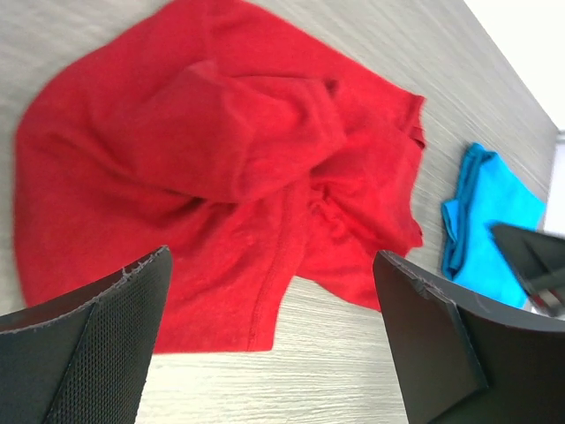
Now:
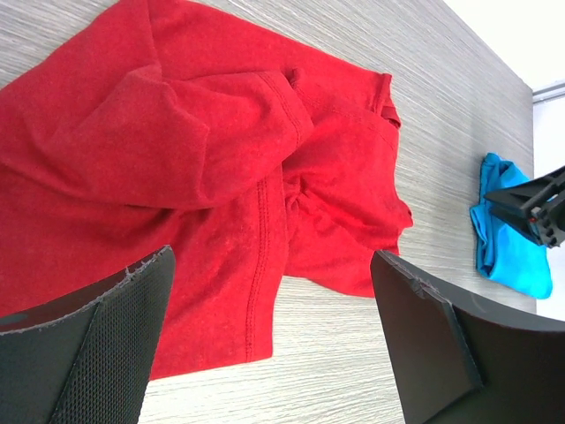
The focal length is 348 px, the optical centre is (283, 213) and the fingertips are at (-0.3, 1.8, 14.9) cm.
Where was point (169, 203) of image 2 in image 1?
[204, 193]
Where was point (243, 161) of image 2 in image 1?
[276, 162]
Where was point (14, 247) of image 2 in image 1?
[61, 214]
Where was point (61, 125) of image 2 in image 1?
[119, 108]
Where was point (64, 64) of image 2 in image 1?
[129, 49]
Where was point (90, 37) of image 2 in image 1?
[154, 26]
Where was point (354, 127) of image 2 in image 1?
[382, 144]
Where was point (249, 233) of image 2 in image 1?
[270, 231]
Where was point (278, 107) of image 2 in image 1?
[315, 115]
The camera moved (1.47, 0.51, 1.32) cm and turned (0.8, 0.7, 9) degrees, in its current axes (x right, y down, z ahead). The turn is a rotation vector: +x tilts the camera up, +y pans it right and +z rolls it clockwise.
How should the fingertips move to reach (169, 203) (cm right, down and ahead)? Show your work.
Same point in image 1: (204, 193)
Lens distortion: small
Without the rotation = (204, 193) rotated by (-0.8, -0.7, -9) degrees = (198, 211)
Disparity in x = 198 - 169 = 29 px
Pixels from centre = 198 - 283 = -85 px
Depth = (focal length * move right - pixels from centre * move ahead) / disparity = (348 * 1.47 - (-85) * 1.32) / 29 = (511.56 - (-112.2)) / 29 = 623.76 / 29 = 21.5 cm
Right of the camera = (x - centre x) * depth / focal length = (169 - 283) * 21.5 / 348 = -7.0 cm
Down from the camera = (y - centre y) * depth / focal length = (203 - 213) * 21.5 / 348 = -0.6 cm
Offset = (right, down, depth) - fingertips = (-7.0, -0.6, 21.5) - (-0.3, 1.8, 14.9) = (-6.7, -2.4, 6.6) cm
If I closed now, would that point be between the fingertips? no
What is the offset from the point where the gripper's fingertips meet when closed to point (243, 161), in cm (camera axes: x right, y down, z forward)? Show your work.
Same point in image 1: (276, 162)
Lens distortion: small
Without the rotation = (276, 162) rotated by (-0.8, -0.7, -9) degrees = (264, 169)
Disparity in x = 264 - 243 = 21 px
Pixels from centre = 264 - 283 = -19 px
Depth = (focal length * move right - pixels from centre * move ahead) / disparity = (348 * 1.47 - (-19) * 1.32) / 21 = (511.56 - (-25.08)) / 21 = 536.64 / 21 = 25.6 cm
Right of the camera = (x - centre x) * depth / focal length = (243 - 283) * 25.6 / 348 = -2.9 cm
Down from the camera = (y - centre y) * depth / focal length = (161 - 213) * 25.6 / 348 = -3.8 cm
Offset = (right, down, depth) - fingertips = (-2.9, -3.8, 25.6) - (-0.3, 1.8, 14.9) = (-2.6, -5.6, 10.7) cm
If I closed now, would that point be between the fingertips? no
